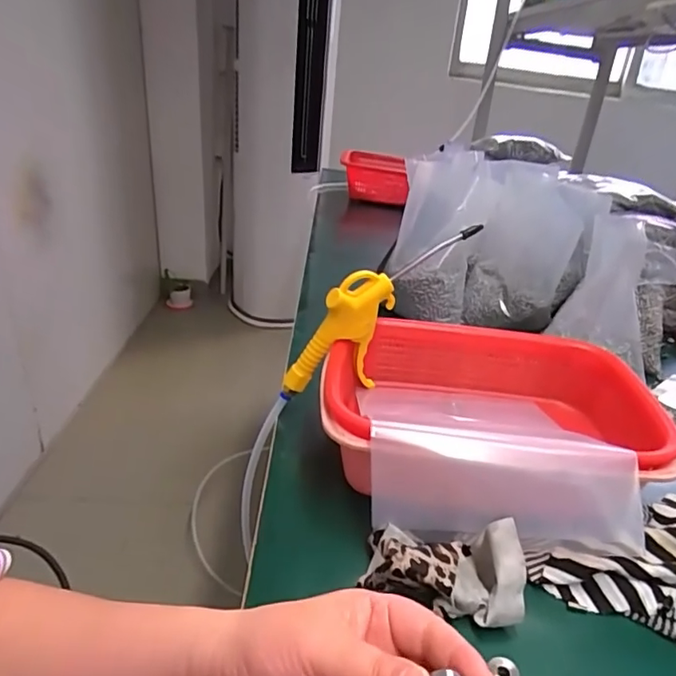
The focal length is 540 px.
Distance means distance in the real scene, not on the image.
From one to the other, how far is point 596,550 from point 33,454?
158.2 cm

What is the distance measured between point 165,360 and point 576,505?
1928 mm

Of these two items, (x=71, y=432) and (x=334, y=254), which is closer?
(x=334, y=254)

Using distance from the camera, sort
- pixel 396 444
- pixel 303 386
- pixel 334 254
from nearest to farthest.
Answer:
pixel 396 444
pixel 303 386
pixel 334 254

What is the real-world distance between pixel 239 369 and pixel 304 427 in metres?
1.570

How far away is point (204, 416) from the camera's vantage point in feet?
5.883

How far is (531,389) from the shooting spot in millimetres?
571

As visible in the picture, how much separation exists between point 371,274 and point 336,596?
0.988 ft

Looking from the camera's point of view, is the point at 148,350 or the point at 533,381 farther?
the point at 148,350

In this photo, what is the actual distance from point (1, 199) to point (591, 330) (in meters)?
1.422

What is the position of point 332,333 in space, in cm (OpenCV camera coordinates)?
(-0.4, -0.4, 50.7)

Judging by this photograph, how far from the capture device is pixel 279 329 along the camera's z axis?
252.4 centimetres

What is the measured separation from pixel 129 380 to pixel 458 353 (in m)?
1.612

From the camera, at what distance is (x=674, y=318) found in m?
0.847

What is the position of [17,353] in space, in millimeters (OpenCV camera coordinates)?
(-868, 45, 1535)

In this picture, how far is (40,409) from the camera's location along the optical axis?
156.3 cm

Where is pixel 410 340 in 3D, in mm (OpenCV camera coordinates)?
(78, 3, 575)

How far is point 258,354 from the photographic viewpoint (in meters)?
2.225

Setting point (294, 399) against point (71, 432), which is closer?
point (294, 399)

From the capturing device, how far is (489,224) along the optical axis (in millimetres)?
780

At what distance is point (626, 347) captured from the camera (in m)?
0.601

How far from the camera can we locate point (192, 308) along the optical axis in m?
2.696

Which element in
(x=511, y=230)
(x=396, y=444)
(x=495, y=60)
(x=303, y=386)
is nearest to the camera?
(x=396, y=444)
